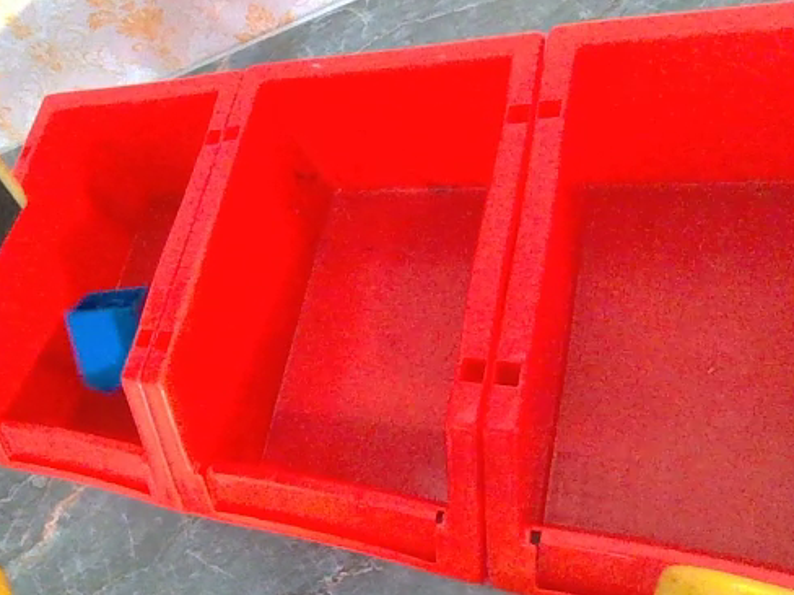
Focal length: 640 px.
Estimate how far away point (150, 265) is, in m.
0.353
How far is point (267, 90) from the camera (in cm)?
25.8
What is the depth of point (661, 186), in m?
0.254
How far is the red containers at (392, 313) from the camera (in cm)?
23.1
